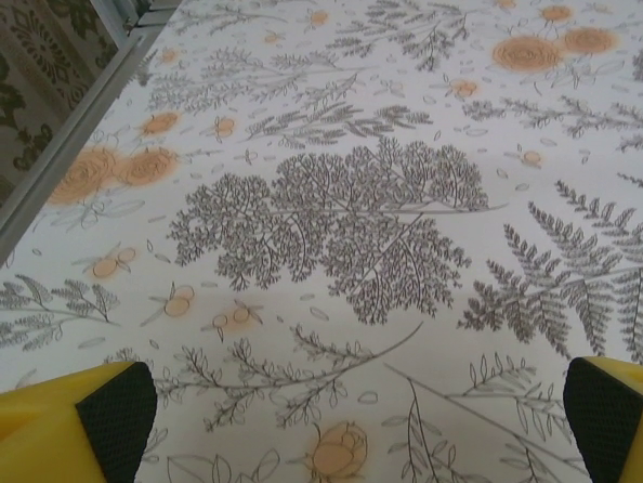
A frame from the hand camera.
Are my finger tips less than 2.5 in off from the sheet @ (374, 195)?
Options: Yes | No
No
